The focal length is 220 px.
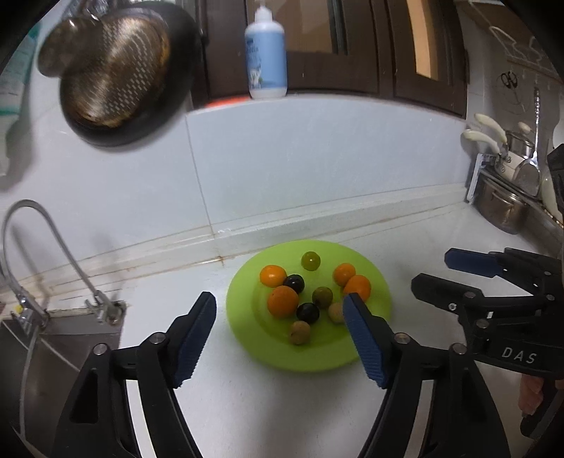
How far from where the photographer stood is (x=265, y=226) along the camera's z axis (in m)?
0.364

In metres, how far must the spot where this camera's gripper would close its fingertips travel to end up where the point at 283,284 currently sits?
0.157

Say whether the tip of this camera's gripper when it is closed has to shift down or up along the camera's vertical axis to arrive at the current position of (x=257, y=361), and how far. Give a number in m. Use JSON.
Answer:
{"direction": "down", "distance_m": 0.106}

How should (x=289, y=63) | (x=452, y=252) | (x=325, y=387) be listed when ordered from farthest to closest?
1. (x=289, y=63)
2. (x=325, y=387)
3. (x=452, y=252)

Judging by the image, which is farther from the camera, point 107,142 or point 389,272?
point 389,272

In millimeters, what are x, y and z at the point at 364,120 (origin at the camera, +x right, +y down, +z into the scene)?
(143, -199, 304)

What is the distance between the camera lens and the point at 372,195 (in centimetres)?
39.8

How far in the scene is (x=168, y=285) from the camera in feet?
1.066

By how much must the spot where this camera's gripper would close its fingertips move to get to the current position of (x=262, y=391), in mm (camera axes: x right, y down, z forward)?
(-17, 127, 59)

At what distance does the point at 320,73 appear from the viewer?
0.298 metres

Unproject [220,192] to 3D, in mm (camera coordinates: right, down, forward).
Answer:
(-91, -72, 319)

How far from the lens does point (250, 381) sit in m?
0.200

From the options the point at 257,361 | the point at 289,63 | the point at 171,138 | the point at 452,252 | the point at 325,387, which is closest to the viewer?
the point at 452,252

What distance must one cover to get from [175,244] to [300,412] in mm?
312

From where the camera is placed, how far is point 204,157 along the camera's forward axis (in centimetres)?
28.1

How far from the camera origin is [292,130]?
0.291 m

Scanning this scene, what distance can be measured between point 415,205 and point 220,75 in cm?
47.9

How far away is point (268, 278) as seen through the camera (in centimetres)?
29.1

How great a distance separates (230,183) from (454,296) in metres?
0.307

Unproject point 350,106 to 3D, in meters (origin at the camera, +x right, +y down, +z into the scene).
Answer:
(0.114, -0.212, 0.285)

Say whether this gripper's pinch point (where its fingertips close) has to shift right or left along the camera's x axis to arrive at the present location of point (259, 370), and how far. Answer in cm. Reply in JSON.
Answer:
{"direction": "left", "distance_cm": 2.2}

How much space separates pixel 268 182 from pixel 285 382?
27.8 cm

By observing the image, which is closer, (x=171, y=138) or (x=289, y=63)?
(x=171, y=138)

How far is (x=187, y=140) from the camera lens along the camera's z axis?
25.9 cm

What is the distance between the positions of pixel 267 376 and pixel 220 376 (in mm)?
54

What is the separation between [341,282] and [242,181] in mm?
206

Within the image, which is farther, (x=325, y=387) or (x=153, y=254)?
(x=153, y=254)
